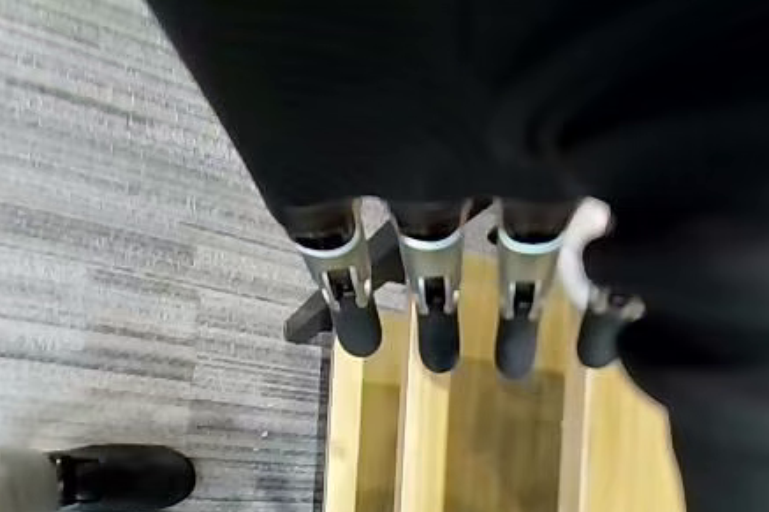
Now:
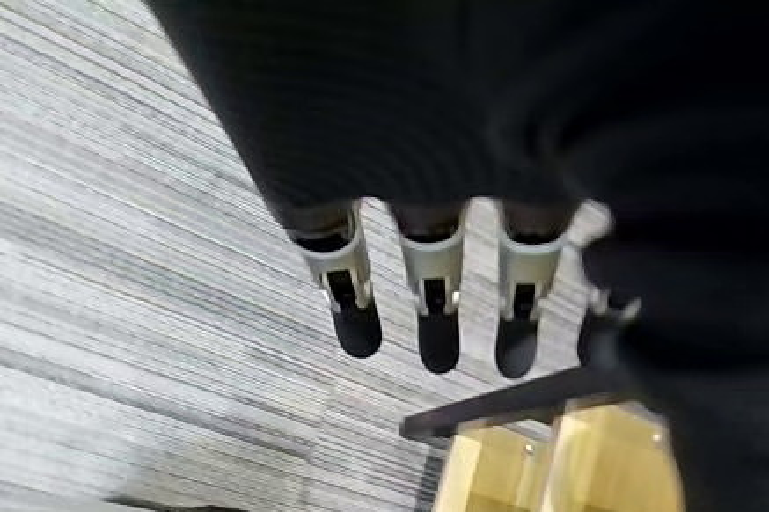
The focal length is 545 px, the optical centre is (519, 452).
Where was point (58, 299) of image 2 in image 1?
out of view
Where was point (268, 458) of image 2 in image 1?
[145, 386]
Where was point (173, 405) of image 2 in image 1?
[23, 347]
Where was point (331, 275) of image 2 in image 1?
on the gripper
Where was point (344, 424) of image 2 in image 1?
[221, 339]
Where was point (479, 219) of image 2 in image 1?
hidden
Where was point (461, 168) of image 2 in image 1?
on the gripper
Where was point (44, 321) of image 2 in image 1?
out of view
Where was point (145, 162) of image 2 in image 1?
out of view
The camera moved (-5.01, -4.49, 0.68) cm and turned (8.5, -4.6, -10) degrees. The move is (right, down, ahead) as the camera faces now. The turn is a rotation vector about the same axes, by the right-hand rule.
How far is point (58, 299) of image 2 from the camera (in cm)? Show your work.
In image 1: out of view, so can't triangulate
Estimated depth ≈ 47.4 cm
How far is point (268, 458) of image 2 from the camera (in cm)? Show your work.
In image 1: (145, 386)
Lens distortion: small
Without the rotation = (145, 386) rotated by (-8.5, 4.6, 10) degrees = (220, 412)
Shift in x = 220 - 268 = -48 px
Pixels from centre = 220 - 519 = -299 px
Depth = (focal length × move right - pixels from centre × move ahead) / shift = (545 × (-5.01) - (-299) × 0.68) / (-48) = (-2730.45 - (-203.32)) / (-48) = -2527.13 / (-48) = 52.6 cm
